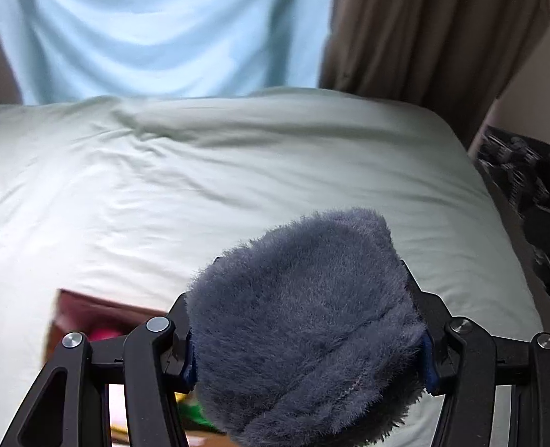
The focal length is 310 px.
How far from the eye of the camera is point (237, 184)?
56.0 centimetres

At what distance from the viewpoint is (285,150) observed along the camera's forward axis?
0.609 metres

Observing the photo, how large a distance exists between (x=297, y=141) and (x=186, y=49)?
20.08 inches

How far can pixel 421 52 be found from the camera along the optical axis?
65.2cm

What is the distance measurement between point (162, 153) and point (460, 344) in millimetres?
623

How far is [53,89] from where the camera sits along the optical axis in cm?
85.3

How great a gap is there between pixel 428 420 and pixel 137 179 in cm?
63.4

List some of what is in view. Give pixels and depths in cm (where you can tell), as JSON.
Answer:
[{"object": "plush", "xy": [305, 331]}, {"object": "box", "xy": [74, 316], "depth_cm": 35.3}, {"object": "bed", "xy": [159, 179], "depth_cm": 56.0}]

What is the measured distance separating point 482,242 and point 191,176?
0.569 meters

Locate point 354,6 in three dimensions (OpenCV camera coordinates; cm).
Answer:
(16.2, -46.7, 53.8)

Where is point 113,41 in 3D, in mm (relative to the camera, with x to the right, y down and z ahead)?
(-522, -539, 749)

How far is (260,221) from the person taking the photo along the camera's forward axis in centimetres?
52.0

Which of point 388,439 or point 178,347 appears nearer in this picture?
point 178,347

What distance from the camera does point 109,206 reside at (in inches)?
20.51

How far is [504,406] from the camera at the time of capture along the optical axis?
31.8 cm

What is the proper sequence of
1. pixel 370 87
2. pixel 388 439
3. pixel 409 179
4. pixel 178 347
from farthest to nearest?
pixel 370 87 > pixel 409 179 > pixel 388 439 > pixel 178 347

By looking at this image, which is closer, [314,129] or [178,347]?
[178,347]

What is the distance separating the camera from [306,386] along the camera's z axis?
0.210 feet
